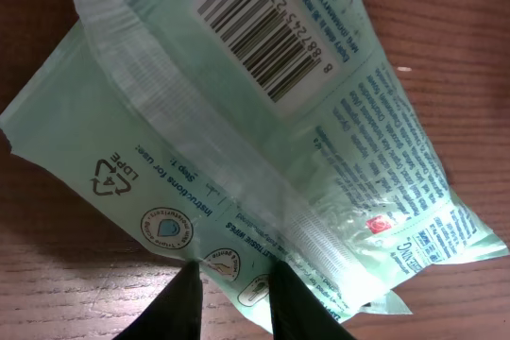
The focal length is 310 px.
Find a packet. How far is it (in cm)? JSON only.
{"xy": [246, 150], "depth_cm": 9.2}
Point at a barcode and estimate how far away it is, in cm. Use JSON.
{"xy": [264, 33], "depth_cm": 8.2}
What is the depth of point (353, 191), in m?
0.101
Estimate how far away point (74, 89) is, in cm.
7.7
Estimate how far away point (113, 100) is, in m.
0.079
